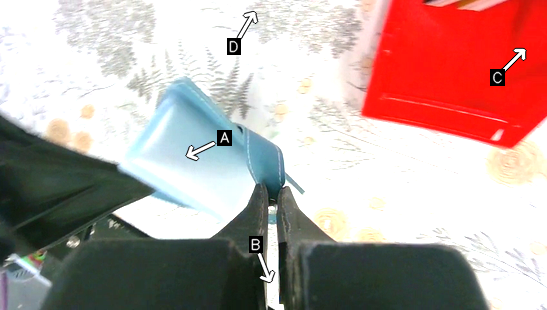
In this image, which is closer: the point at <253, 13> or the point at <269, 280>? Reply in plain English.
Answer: Of the two, the point at <253, 13> and the point at <269, 280>, the one nearest the camera is the point at <269, 280>.
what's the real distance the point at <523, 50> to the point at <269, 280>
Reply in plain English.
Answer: The point at <523, 50> and the point at <269, 280> are 0.280 m apart.
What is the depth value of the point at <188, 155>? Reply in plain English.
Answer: The range from the camera to the point at <188, 155> is 0.198 m.
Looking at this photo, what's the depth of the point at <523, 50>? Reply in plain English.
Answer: The distance from the camera to the point at <523, 50> is 0.224 m.
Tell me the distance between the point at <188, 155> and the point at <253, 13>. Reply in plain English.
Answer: The direct distance between the point at <188, 155> and the point at <253, 13> works out to 0.180 m.
